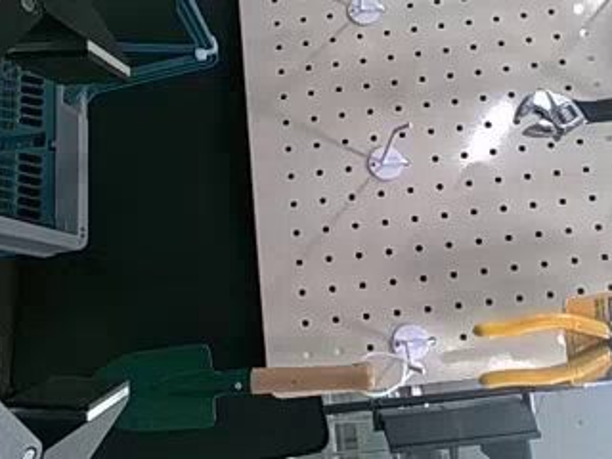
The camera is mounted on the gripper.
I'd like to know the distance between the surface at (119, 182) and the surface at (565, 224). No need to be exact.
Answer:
About 18 inches
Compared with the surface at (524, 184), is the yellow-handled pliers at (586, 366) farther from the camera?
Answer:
No
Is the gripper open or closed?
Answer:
Open
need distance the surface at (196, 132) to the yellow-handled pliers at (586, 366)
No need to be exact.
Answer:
About 17 inches
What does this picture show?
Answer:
A robot gripper is near a pegboard with hooks, where a green trowel with a wooden handle hangs by a loop, alongside an adjustable wrench and a tool with yellow handles, with a blue and grey crate off to the side.
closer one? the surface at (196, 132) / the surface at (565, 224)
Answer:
The surface at (565, 224)
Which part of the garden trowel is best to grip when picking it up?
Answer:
Its wooden handle
